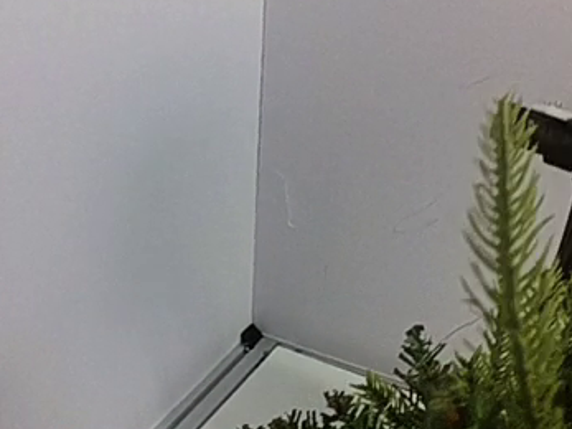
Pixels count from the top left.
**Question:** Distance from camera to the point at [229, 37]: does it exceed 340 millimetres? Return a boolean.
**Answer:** true

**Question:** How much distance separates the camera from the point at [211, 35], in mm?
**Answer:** 539 millimetres

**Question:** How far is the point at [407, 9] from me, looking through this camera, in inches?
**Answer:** 21.4 inches

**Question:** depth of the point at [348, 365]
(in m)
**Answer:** 0.722 metres

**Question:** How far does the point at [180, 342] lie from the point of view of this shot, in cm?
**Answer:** 61.9 centimetres

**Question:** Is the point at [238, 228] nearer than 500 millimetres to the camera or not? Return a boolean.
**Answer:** false

